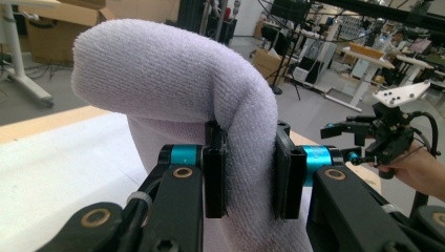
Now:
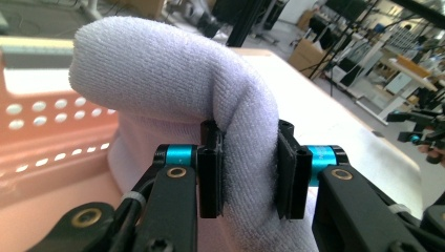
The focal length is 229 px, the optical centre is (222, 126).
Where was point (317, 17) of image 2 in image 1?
[267, 25]
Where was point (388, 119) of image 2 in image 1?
[322, 138]
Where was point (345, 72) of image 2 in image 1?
[307, 71]
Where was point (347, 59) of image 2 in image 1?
[306, 57]
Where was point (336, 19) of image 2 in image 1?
[284, 23]
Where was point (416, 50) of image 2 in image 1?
[364, 36]
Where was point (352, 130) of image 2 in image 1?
hidden
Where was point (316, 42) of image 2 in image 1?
[271, 50]
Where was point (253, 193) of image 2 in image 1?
moved
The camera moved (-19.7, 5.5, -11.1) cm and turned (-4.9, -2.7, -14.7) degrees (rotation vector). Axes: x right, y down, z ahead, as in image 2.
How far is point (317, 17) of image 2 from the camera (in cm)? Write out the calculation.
Match in image 1: (267, 25)
Lens distortion: small
With the camera's turn undone = (267, 25) rotated by (4.9, 2.7, 14.7) degrees = (308, 17)
Shift in x = 308 − 317 = -9 px, too small to triangulate
Depth by eye ≈ 355.2 cm
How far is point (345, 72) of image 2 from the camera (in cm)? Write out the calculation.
Match in image 1: (307, 71)
Lens distortion: small
With the camera's turn undone = (307, 71) rotated by (4.9, 2.7, 14.7) degrees = (336, 75)
Shift in x = 336 − 345 = -9 px, too small to triangulate
Depth by eye ≈ 327.6 cm
